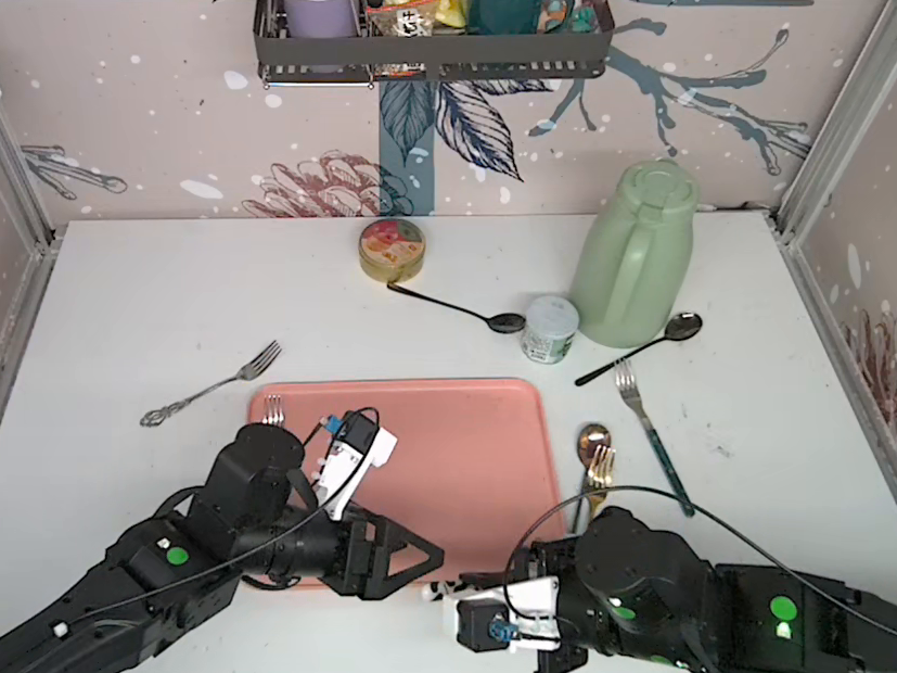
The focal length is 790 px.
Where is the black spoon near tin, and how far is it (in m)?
(500, 321), 1.114 m
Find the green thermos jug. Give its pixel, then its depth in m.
(632, 262), 0.919 m
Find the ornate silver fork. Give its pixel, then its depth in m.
(244, 375), 1.062 m
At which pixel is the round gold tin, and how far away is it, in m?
(391, 252), 1.156 m
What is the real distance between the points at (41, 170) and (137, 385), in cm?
39.4
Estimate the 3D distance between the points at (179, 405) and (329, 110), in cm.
46.7
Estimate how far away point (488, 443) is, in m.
0.991
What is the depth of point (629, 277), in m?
0.925
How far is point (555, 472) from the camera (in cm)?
96.3
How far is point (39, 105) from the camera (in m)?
1.108
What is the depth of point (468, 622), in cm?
55.9
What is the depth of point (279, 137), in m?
1.144
